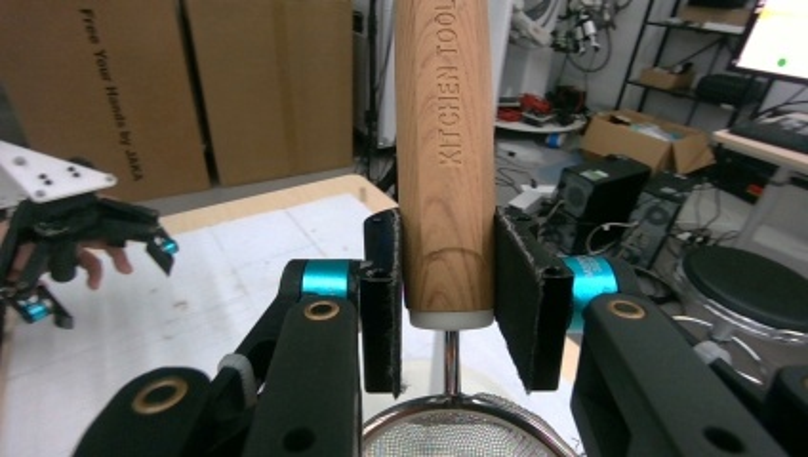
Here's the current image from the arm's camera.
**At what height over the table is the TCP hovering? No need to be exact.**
31cm

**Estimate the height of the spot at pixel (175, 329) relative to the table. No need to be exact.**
0cm

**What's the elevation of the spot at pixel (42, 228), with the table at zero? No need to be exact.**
17cm

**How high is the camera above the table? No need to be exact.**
37cm

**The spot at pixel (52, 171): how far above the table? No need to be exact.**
22cm

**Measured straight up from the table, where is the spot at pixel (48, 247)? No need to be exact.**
16cm

